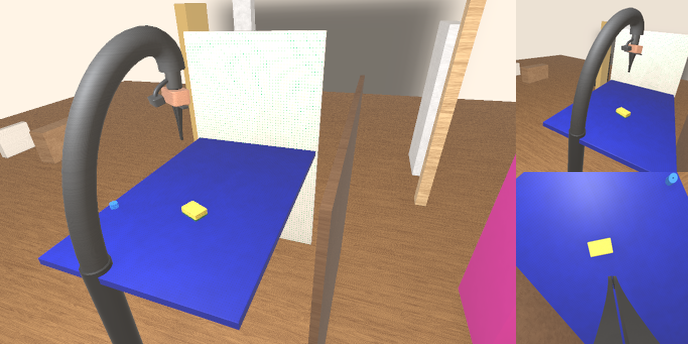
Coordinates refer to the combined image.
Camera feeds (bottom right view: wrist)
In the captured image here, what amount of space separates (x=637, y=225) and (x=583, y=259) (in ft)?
0.83

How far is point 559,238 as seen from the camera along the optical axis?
1.402 ft

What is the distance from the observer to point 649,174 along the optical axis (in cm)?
37.2

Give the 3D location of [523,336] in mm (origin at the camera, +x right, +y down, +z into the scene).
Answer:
(-352, 351, 494)

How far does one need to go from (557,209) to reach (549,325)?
0.63 m

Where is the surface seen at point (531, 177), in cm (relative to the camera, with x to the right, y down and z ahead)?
(-24.2, -28.0, 38.3)

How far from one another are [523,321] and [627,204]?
2.296 ft

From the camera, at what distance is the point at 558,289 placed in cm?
47.6

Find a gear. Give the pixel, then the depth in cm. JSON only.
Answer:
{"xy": [671, 179], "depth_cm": 35.6}

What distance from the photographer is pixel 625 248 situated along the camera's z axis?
431 millimetres

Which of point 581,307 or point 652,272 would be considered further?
point 581,307

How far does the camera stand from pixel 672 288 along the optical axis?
465 mm

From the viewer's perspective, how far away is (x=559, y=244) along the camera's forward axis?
43.2cm

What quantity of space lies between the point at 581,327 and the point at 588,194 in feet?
1.88

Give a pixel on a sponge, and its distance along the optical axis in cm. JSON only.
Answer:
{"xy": [600, 247], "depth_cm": 40.3}

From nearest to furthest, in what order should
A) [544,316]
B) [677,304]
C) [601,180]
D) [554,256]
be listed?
[601,180] → [554,256] → [677,304] → [544,316]

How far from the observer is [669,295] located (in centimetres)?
47.2

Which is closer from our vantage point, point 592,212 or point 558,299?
point 592,212

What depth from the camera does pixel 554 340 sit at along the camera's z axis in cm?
61.1
